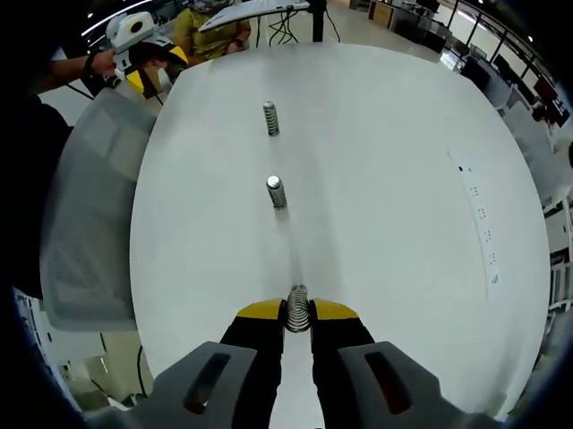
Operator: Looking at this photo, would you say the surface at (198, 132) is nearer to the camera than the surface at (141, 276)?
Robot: No.
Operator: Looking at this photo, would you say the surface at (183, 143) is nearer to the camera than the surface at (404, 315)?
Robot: No.
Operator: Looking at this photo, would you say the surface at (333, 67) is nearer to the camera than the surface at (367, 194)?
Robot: No.
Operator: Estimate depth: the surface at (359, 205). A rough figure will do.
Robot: I'd estimate 22 cm.
